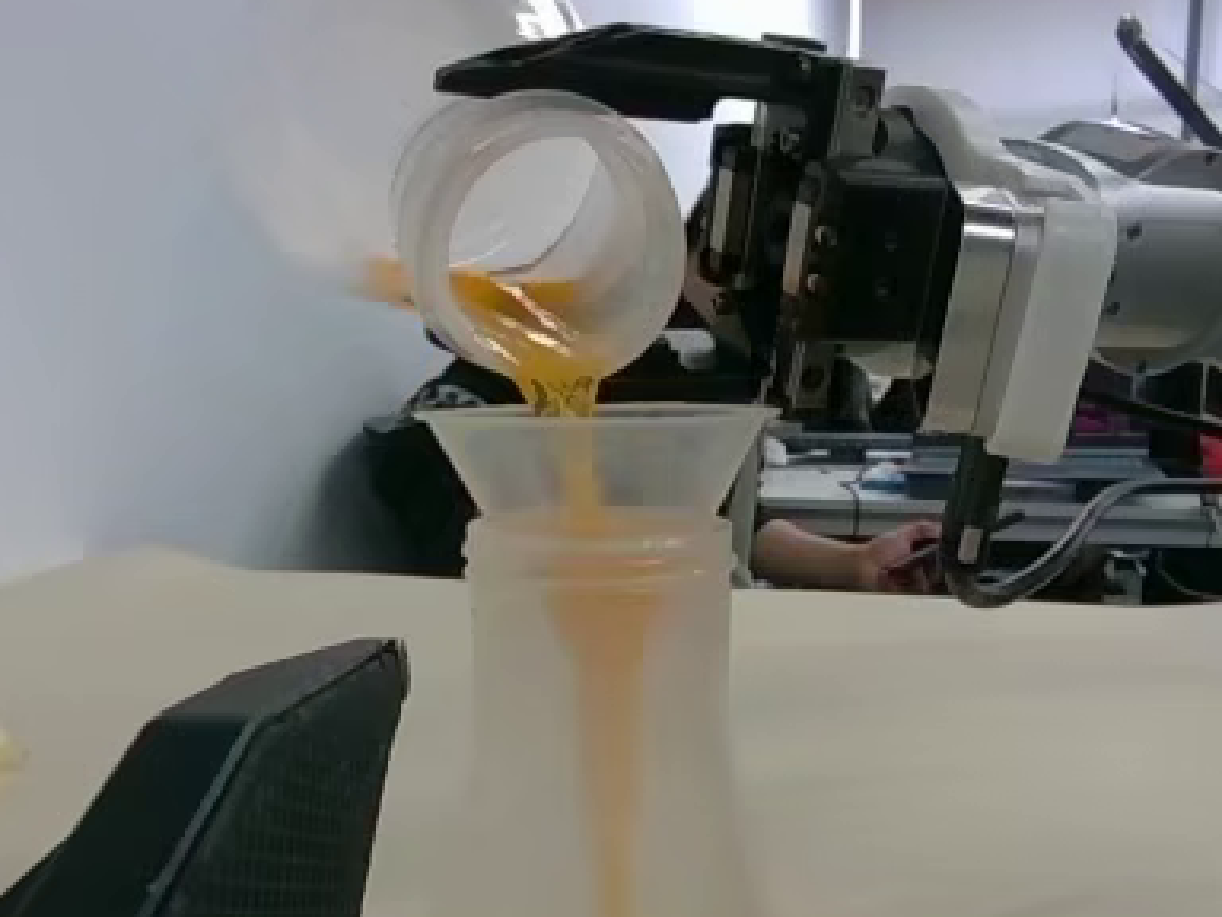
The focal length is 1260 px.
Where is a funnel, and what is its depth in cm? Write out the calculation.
Location: (669, 456)
Edges: (453, 460), (743, 460)
Span in pixels = 743 - 453 = 290 px
Real span ≈ 4.6 cm
Distance = focal length * real span / span in pixels = 1260 * 4.6 / 290 = 20.0 cm
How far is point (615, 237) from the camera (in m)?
0.23
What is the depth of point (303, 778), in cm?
7.8
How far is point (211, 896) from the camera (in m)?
0.07
